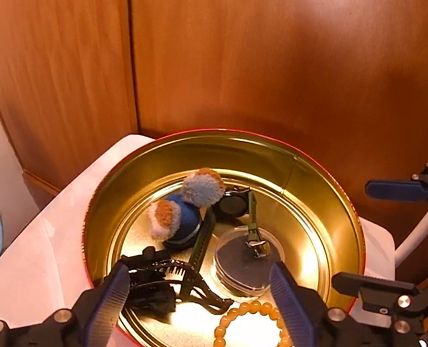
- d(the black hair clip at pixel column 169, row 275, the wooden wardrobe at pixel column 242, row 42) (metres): 0.30
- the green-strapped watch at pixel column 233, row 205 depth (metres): 0.29
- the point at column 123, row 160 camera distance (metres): 0.25
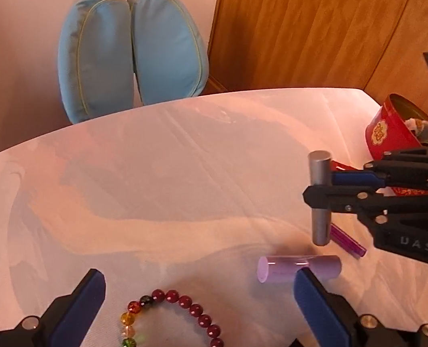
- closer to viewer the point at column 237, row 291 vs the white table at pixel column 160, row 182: point at column 237, row 291
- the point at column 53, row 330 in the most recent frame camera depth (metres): 0.06
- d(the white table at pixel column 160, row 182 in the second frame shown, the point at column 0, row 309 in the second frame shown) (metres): 0.19
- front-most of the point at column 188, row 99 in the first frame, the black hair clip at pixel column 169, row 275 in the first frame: black hair clip at pixel column 169, row 275 in the first frame
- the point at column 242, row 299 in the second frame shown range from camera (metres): 0.17
